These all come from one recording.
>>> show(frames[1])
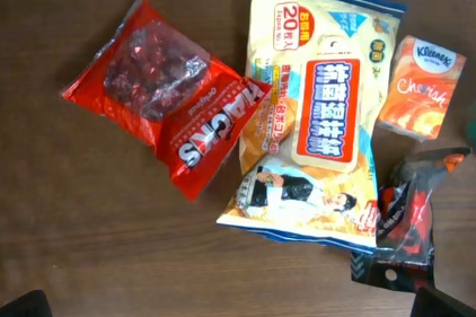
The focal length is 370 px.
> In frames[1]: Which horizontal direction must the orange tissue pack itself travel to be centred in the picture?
left
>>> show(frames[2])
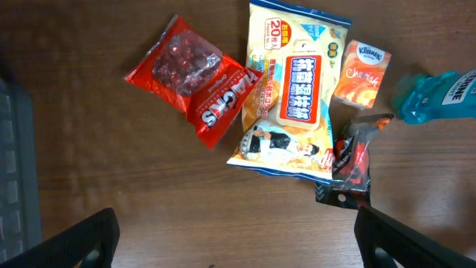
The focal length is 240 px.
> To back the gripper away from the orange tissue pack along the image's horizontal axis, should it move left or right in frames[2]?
left
